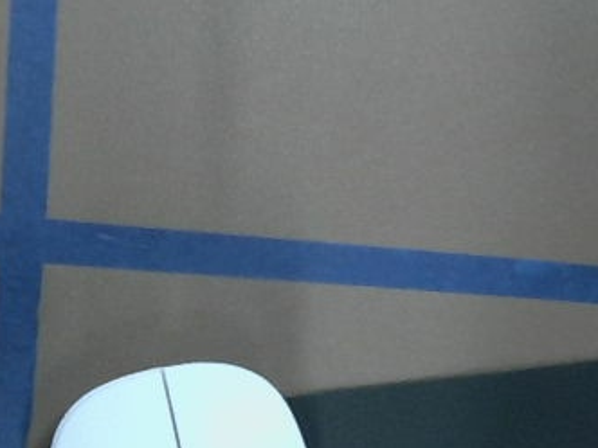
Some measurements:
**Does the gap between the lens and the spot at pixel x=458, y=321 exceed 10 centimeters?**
yes

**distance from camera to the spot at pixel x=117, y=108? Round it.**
Estimated at 19 centimeters.

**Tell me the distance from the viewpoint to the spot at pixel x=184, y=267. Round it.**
Maybe 19 centimeters.

